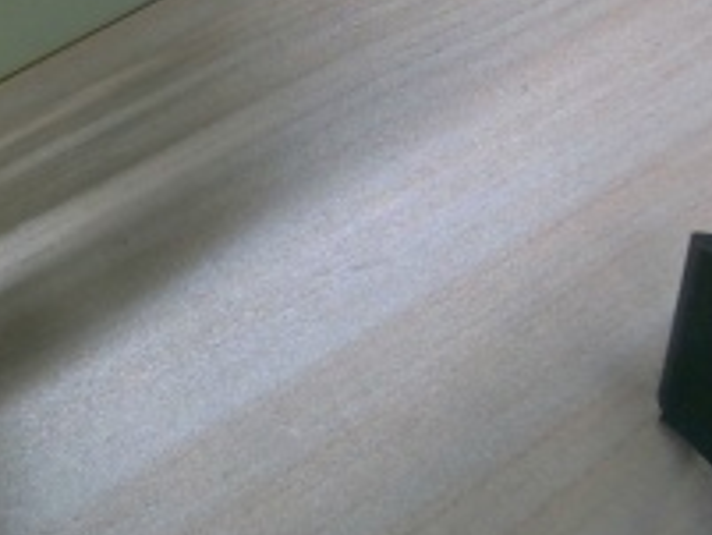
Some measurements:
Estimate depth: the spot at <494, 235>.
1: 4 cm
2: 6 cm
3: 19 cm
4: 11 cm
4
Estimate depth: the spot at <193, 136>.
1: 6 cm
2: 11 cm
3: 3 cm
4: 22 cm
2
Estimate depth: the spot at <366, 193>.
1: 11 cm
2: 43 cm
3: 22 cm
1
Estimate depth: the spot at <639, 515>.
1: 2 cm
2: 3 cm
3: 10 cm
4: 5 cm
3
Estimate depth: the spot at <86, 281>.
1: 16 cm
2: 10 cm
2
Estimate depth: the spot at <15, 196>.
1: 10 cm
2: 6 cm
1
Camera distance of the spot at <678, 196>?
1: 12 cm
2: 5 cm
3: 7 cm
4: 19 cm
1
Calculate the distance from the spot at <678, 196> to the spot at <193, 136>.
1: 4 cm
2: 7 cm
2
